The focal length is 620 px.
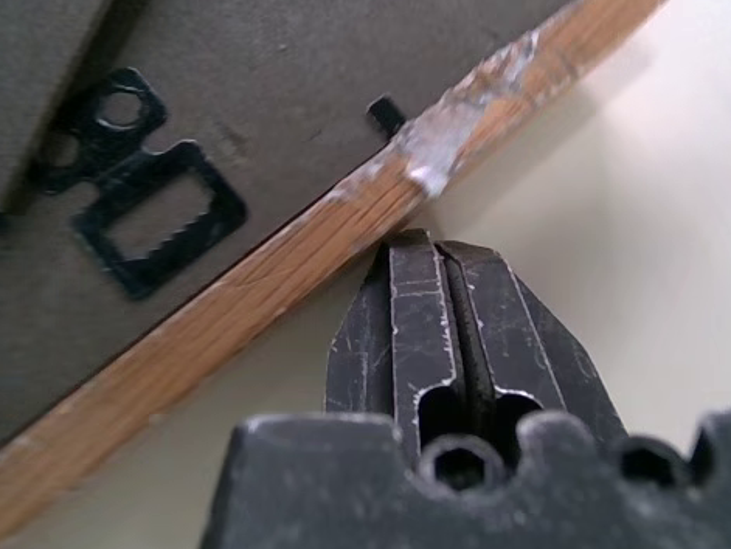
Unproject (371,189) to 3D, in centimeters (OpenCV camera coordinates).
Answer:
(0.1, -1.3, 9.1)

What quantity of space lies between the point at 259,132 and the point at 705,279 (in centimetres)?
8.4

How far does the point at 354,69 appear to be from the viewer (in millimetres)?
98

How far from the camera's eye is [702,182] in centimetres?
11.2

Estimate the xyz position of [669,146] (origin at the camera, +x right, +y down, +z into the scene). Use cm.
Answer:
(5.8, -2.4, 11.3)

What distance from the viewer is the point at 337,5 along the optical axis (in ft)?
0.33

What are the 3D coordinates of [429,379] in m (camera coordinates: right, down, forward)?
(0.007, 0.011, 0.064)

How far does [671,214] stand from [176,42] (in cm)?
9.3

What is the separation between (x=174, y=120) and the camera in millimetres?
97

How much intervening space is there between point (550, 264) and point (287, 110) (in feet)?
0.18

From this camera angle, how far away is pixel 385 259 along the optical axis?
85 mm

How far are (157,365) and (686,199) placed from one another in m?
0.10

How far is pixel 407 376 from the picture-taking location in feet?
0.21

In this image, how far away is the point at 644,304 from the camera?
0.11 meters

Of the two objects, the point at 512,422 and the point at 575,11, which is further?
the point at 575,11

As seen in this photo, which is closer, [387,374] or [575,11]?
[387,374]

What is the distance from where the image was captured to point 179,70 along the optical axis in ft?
0.32

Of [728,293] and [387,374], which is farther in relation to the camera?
[728,293]

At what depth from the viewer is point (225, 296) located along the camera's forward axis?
0.293 ft

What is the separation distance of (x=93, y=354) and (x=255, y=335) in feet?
0.08

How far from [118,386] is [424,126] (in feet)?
0.19
